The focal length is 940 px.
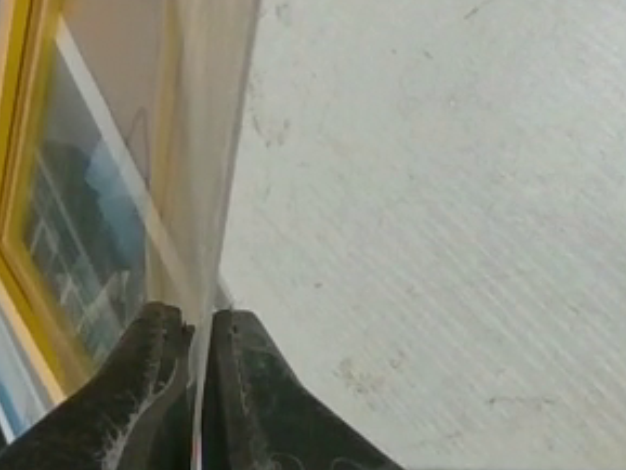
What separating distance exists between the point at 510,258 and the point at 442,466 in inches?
2.76

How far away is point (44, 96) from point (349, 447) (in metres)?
0.360

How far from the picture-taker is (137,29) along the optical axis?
34.5 cm

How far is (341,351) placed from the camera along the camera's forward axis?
0.977 feet

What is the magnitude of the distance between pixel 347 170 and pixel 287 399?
17.8 cm

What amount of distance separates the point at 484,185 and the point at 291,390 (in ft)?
0.470

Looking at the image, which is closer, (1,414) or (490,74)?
(490,74)

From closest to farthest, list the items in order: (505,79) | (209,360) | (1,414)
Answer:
1. (209,360)
2. (505,79)
3. (1,414)

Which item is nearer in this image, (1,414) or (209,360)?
(209,360)

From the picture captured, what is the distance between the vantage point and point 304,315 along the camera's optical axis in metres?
0.309

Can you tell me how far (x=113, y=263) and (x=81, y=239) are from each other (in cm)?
3.1

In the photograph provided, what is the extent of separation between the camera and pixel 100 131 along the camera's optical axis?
384 millimetres

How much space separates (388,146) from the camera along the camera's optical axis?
0.862ft

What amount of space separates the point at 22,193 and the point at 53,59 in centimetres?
8.6

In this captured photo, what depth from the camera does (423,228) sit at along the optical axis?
260 millimetres

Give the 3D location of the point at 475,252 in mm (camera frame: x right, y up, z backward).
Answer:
(41, -4, -247)

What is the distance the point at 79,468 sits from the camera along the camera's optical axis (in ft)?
0.268

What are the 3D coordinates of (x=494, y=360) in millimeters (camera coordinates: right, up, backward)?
(46, -32, -249)

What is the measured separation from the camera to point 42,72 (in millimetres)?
410

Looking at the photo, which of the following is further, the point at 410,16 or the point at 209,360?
the point at 410,16

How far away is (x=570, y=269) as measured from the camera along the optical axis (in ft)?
0.739

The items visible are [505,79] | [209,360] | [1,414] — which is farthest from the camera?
[1,414]

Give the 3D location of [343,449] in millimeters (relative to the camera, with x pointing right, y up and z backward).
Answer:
(3, -20, -90)
